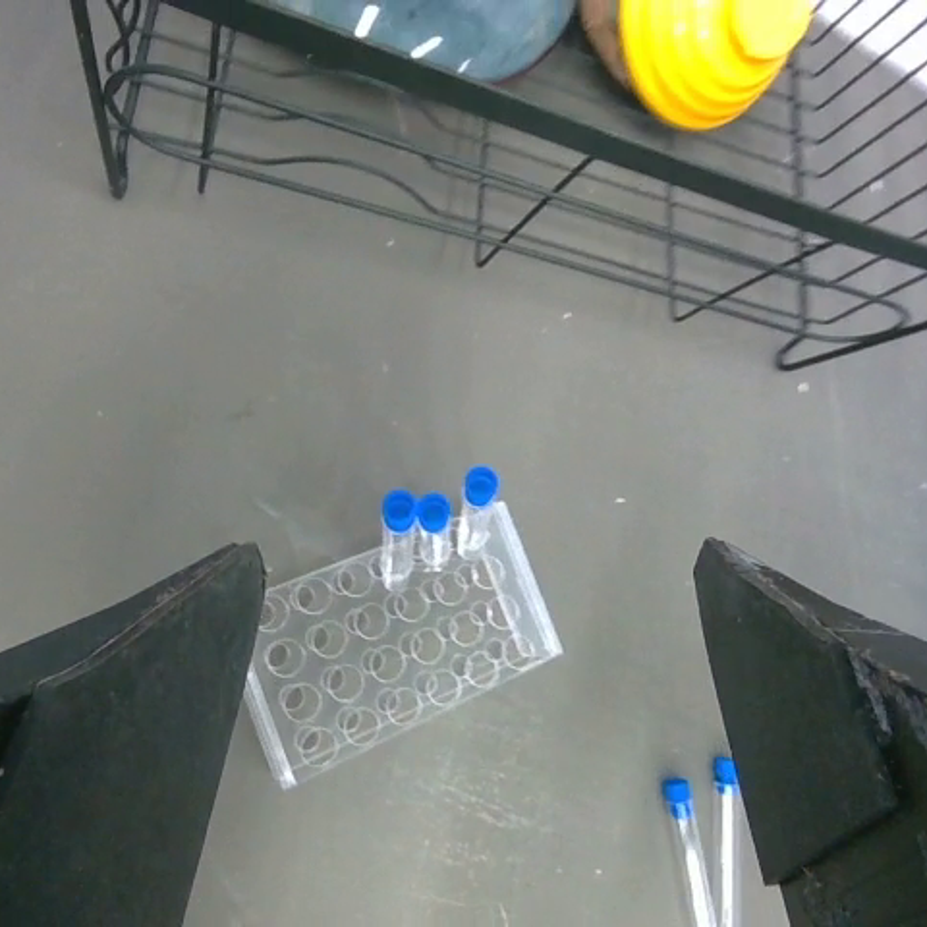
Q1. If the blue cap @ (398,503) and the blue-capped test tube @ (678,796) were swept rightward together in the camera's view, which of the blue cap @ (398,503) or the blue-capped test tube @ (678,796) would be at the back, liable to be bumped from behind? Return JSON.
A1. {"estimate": "the blue cap"}

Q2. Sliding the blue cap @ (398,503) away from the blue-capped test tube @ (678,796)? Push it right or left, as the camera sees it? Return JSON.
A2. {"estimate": "left"}

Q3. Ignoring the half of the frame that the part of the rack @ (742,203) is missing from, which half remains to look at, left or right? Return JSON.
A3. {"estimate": "right"}

